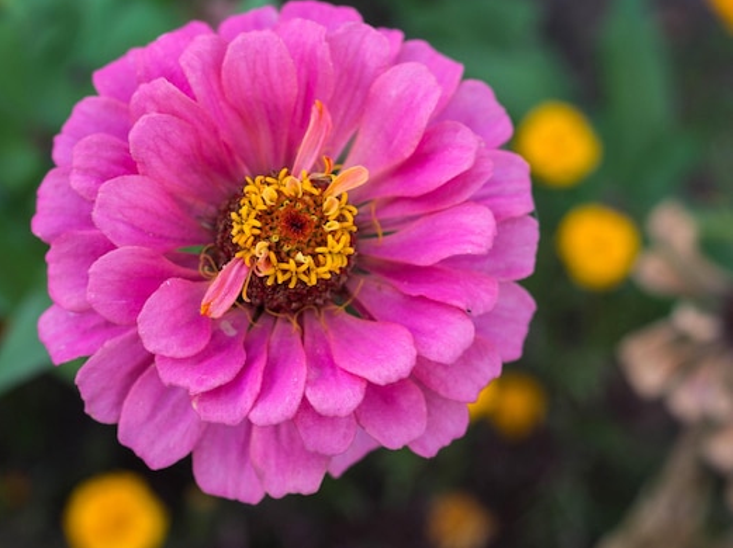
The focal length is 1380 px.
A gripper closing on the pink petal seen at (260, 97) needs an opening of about 1 cm.
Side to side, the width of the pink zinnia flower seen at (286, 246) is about 8 cm.
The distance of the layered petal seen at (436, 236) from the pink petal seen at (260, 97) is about 4 cm.
